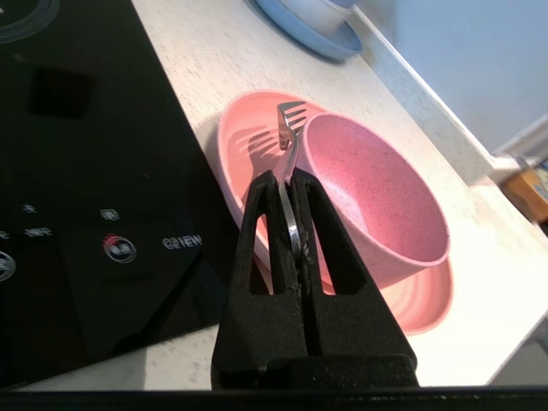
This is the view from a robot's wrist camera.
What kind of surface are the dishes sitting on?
A pale, speckled countertop
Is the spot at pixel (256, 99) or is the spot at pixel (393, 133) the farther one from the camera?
the spot at pixel (393, 133)
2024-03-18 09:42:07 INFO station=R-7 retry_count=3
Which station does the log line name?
The log line names station R-7.
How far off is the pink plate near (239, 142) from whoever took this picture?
around 24.7 cm
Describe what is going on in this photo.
A black gripper is holding a fork upright in front of a pink bowl or cup that lies tipped on its side on a pink plate. To the left is a glossy black panel with printed markings, and some blue dishware is partly visible at the top. Everything rests on a pale speckled surface.
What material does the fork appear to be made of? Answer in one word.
Metal
